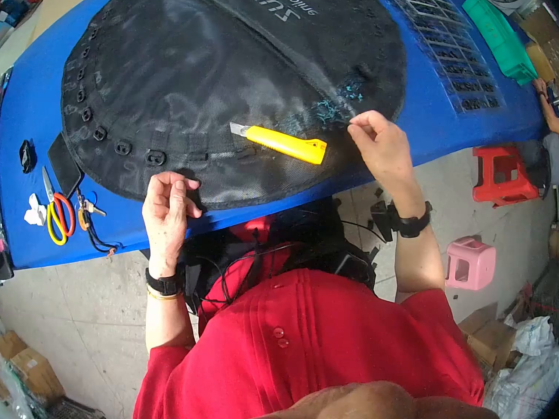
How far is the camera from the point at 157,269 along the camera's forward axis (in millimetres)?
301

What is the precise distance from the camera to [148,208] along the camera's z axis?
0.917 feet

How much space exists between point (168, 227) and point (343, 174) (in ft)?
1.07

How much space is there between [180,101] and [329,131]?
277 millimetres

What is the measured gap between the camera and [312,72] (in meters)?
0.36

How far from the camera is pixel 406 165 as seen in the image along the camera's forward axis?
0.27m

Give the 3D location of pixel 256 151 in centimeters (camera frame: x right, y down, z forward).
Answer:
(-3.7, -9.5, 36.1)

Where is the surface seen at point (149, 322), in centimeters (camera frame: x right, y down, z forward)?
(-22.3, 20.3, 31.2)

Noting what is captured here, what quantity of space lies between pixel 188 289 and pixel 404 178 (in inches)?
15.24

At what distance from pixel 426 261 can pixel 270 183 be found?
288mm

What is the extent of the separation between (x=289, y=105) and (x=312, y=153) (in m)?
0.10

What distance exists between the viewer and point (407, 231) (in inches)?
12.20

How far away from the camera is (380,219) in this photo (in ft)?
1.12

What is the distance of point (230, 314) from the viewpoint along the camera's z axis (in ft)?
0.79

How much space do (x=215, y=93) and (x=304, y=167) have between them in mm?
208

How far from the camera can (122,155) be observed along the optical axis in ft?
1.11

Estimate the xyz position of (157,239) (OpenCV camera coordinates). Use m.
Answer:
(-0.172, 0.044, 0.287)

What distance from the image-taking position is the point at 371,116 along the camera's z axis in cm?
30.3
